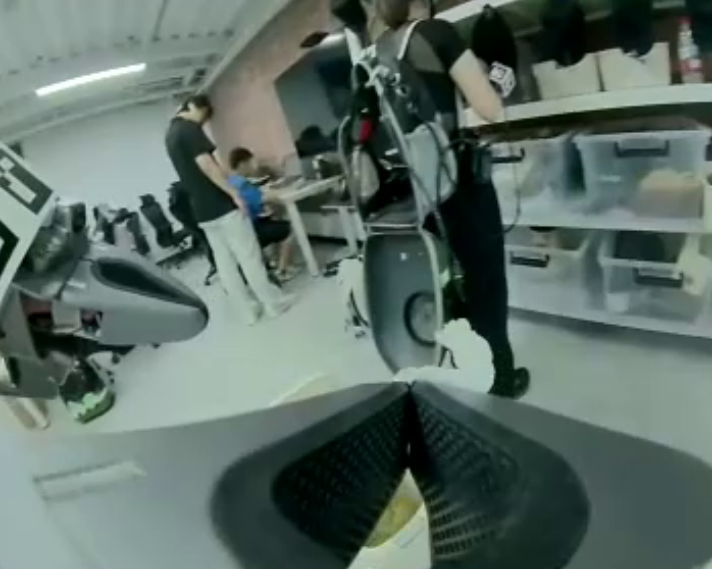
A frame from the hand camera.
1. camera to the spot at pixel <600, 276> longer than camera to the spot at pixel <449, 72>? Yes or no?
yes
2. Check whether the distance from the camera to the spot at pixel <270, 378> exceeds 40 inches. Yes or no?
yes
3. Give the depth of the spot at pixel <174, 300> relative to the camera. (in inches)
about 8.7 inches
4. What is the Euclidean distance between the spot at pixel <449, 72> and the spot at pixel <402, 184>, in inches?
about 13.3 inches
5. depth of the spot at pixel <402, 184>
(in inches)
about 33.2 inches
